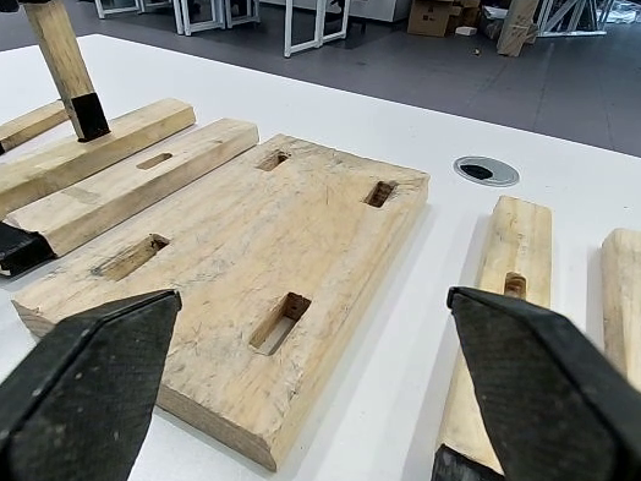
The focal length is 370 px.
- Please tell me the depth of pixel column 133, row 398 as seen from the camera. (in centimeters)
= 7.4
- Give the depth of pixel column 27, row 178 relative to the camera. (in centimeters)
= 26.5
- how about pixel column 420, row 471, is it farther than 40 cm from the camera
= No.
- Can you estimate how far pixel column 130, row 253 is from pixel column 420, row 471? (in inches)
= 7.0
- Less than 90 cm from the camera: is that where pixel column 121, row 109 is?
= Yes.
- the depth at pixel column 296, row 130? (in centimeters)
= 41.9
